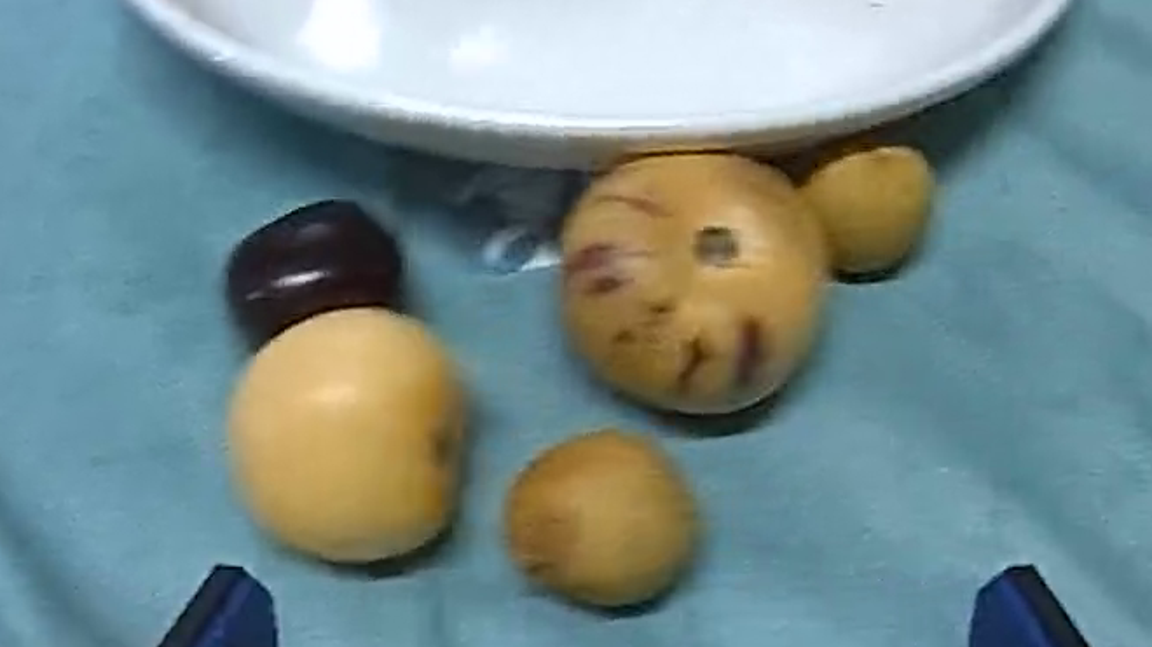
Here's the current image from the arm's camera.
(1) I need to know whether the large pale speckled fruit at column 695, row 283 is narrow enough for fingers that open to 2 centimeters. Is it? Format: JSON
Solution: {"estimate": false}
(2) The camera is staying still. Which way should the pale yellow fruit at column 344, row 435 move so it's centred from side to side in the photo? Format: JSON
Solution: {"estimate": "right"}
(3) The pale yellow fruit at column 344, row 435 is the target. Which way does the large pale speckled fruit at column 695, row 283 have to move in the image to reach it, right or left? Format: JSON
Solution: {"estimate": "left"}
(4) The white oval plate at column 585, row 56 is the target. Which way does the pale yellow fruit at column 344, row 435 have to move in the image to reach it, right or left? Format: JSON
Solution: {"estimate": "right"}
